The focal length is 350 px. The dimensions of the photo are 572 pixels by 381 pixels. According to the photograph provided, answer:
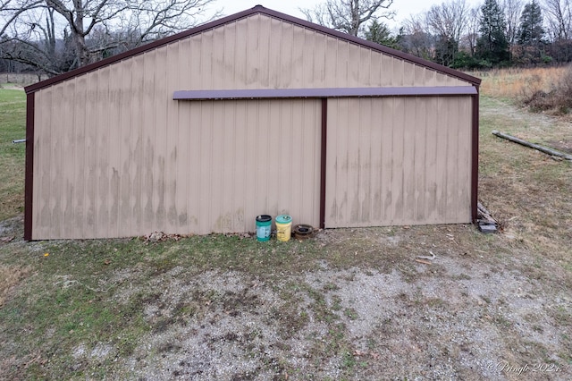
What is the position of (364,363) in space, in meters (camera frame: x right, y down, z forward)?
(0.57, 1.27, 2.56)

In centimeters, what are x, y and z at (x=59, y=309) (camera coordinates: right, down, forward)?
(-216, 113, 332)

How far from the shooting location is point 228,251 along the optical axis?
454cm

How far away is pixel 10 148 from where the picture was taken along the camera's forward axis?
38.0ft

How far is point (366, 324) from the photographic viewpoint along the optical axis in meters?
3.02

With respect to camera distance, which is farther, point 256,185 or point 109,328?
point 256,185

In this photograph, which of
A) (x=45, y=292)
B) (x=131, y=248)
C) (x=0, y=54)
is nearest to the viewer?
(x=45, y=292)

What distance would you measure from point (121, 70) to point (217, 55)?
135 cm

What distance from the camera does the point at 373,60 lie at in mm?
4973

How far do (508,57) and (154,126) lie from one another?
30652 millimetres

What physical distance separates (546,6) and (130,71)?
37.9m

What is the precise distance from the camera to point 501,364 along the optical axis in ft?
8.24

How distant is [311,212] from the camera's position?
5.18 metres

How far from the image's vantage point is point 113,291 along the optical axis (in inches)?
143

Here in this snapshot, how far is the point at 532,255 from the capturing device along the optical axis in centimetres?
423

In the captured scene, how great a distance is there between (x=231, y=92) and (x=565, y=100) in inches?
482

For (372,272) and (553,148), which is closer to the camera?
(372,272)

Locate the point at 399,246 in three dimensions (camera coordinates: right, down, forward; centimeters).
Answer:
(150, 73, 458)

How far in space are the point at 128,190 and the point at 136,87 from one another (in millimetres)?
1468

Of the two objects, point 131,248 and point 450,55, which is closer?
point 131,248

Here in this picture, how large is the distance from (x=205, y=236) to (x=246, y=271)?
1289 millimetres

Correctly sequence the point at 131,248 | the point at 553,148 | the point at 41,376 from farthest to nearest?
the point at 553,148, the point at 131,248, the point at 41,376

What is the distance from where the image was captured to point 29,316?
10.6 ft
